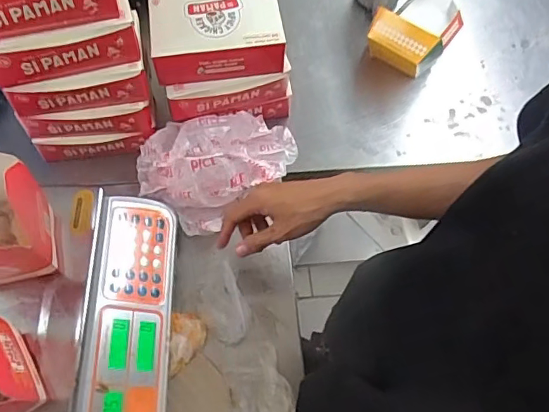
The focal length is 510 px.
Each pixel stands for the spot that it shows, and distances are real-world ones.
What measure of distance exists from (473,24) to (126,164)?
0.626 metres

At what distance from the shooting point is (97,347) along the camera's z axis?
0.565m

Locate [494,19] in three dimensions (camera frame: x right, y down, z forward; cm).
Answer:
(37.1, -31.6, 87.8)

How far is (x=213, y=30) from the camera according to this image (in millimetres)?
638

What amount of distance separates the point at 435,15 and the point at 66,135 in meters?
0.629

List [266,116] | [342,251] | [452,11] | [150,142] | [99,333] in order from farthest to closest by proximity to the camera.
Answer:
[342,251] > [452,11] > [266,116] > [150,142] > [99,333]

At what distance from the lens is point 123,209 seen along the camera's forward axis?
631mm

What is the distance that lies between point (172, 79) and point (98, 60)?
4.25 inches

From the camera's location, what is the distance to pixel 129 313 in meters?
0.597

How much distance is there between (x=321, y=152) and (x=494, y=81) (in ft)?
1.023

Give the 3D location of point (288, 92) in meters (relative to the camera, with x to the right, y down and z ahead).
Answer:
(0.020, -0.167, 0.743)

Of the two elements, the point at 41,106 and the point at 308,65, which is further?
the point at 308,65

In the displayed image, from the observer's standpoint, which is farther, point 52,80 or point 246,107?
point 246,107

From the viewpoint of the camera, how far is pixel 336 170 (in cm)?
76.7

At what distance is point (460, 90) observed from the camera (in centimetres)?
83.3

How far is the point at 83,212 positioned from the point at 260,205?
0.702ft

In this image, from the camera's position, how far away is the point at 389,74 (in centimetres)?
85.9

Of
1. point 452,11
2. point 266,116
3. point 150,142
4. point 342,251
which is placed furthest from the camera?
point 342,251

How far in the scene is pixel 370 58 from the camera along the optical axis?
864mm

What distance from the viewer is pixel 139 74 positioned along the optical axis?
0.610 m

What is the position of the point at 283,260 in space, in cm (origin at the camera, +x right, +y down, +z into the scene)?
(1.1, 7.4, 69.7)

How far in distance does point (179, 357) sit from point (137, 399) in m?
0.068

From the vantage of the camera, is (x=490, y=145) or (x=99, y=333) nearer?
(x=99, y=333)
